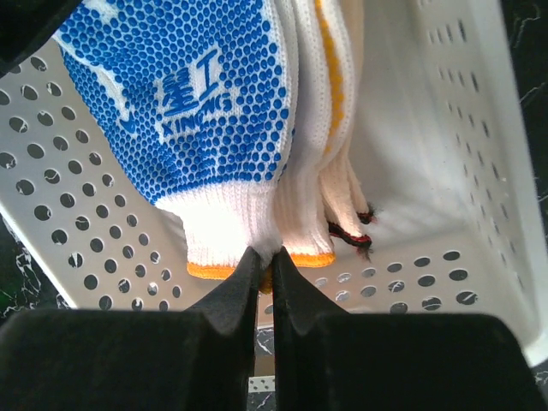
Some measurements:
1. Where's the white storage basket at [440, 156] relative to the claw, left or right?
right
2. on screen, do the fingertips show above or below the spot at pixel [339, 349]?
above
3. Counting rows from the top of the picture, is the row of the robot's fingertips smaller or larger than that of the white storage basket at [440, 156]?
larger
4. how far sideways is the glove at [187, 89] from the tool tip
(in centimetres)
left by 3.4 cm
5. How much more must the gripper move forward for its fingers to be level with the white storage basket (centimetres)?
5.0 cm
